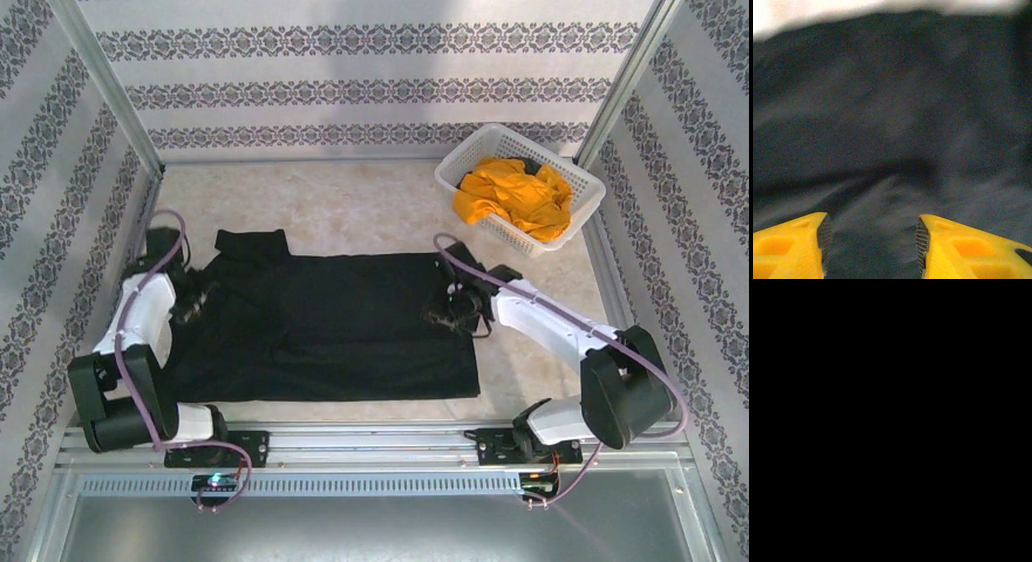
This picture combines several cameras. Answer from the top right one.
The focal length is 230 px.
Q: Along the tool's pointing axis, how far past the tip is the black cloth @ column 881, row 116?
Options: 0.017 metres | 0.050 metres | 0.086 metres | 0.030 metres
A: 0.086 metres
